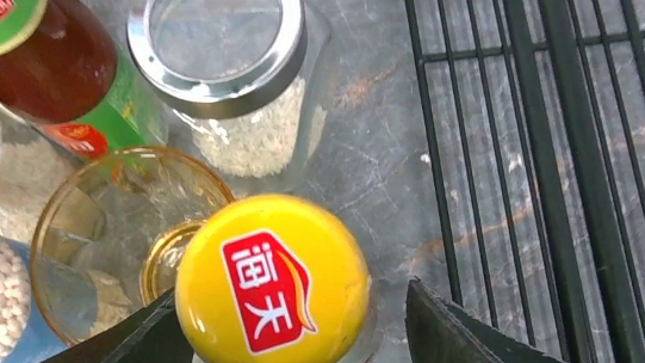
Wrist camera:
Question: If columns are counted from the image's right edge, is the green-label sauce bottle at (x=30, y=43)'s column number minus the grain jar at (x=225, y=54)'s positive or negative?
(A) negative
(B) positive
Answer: B

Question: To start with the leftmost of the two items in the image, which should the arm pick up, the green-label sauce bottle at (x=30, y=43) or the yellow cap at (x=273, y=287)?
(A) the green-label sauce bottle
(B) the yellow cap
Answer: A

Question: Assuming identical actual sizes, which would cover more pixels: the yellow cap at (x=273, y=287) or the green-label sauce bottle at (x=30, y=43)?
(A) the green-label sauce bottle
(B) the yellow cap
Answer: B

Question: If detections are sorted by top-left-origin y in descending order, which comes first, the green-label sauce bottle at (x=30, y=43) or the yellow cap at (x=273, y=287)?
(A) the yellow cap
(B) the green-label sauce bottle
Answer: A

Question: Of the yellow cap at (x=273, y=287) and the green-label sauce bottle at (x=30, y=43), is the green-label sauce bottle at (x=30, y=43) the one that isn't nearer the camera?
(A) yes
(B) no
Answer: A

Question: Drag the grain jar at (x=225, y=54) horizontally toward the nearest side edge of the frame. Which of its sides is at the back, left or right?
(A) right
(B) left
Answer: A

